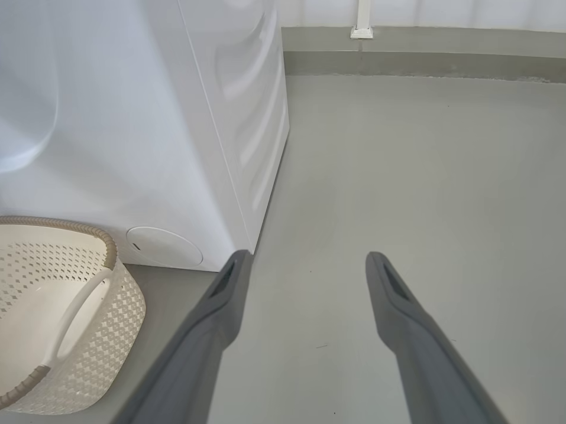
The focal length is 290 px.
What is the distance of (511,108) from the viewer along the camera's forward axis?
0.61m

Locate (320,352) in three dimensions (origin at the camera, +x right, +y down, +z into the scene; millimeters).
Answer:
(44, 166, 341)

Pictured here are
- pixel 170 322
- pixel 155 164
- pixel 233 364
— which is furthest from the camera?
pixel 170 322

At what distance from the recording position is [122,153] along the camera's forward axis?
26.3 cm

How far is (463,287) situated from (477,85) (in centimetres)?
57.2

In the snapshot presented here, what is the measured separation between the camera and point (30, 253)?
0.41 meters

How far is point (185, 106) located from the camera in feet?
0.75

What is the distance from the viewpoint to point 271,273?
0.42 m

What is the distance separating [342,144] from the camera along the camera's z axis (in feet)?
1.93

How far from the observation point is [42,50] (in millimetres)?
210

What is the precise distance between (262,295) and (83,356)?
20.4 centimetres

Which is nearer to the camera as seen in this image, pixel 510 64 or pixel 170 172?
pixel 170 172

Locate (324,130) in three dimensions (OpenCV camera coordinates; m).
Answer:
(0.091, -0.177, 0.626)

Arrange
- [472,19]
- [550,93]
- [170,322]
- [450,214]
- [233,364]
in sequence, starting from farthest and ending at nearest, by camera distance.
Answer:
[472,19] > [550,93] > [450,214] > [170,322] > [233,364]

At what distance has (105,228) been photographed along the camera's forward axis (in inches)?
14.23

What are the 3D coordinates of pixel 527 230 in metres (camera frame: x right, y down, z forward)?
(0.367, 0.028, 0.409)

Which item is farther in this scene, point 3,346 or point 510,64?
point 510,64

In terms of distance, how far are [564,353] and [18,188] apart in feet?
2.12

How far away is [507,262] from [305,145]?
1.306 ft

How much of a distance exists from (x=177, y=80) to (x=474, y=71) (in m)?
0.78

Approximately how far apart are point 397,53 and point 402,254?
1.822 ft

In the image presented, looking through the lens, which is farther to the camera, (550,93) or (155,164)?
(550,93)

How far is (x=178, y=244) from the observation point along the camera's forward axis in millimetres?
363
